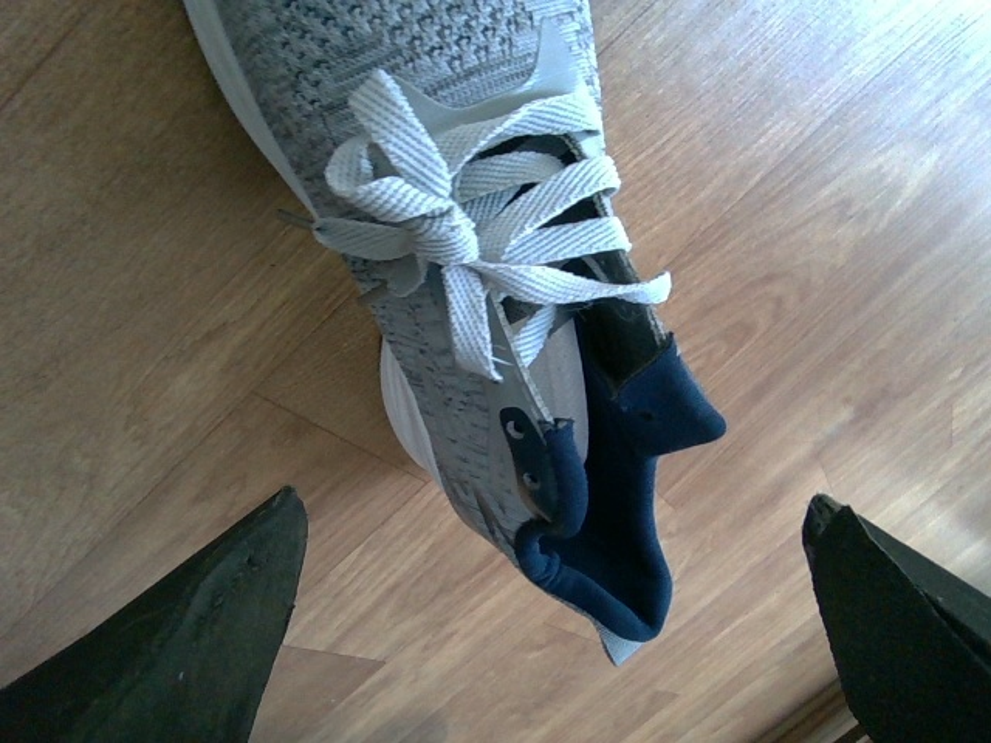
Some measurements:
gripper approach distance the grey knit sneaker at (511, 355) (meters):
0.039
